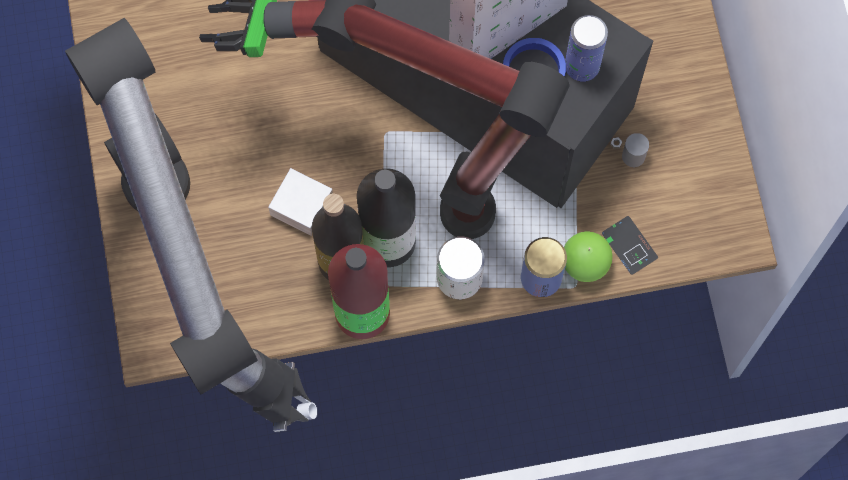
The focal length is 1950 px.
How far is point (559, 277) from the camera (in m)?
3.03
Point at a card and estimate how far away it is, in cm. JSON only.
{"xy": [630, 245], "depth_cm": 313.8}
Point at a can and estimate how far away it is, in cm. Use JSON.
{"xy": [543, 266], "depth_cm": 300.0}
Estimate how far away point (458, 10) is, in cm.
277.0
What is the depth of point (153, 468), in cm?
386.0
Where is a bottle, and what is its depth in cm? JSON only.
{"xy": [359, 291], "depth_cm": 285.7}
